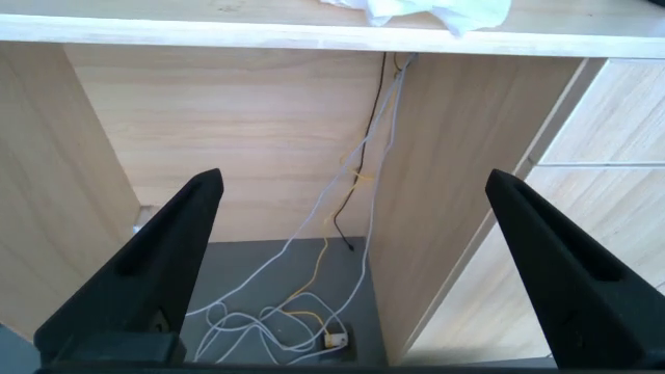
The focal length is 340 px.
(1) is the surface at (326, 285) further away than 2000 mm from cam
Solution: no
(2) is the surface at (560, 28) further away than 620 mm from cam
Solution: no
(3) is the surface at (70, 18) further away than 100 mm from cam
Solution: yes
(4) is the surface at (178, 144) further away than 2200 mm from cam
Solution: no
